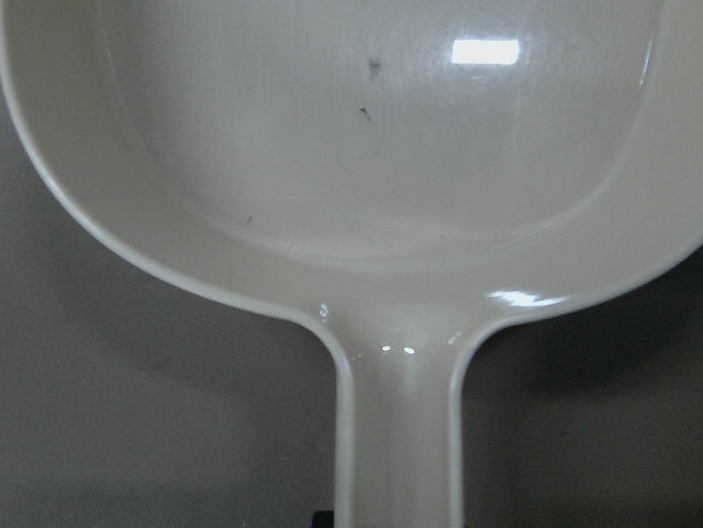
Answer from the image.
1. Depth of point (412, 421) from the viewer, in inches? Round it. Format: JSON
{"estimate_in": 5}
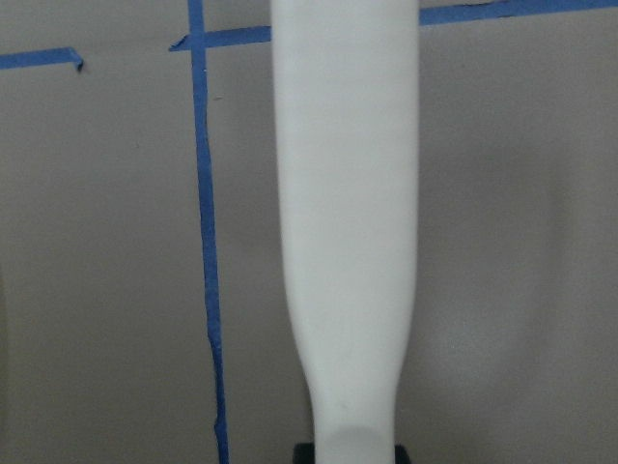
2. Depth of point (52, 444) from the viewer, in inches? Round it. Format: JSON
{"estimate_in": 13}
